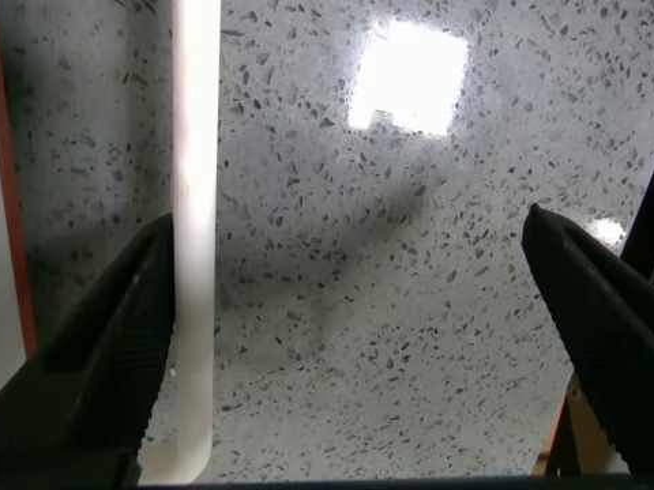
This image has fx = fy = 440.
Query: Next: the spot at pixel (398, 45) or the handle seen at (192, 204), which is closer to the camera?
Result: The handle seen at (192, 204).
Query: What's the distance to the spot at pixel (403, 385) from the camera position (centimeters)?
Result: 18.6 cm or so.
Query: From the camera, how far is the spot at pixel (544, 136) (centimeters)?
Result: It's about 16.0 cm away.
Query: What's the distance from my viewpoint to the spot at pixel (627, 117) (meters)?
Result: I'd say 0.165 m.
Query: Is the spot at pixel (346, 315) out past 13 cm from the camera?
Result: yes
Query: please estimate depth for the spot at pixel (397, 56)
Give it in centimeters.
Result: Around 13.9 cm.
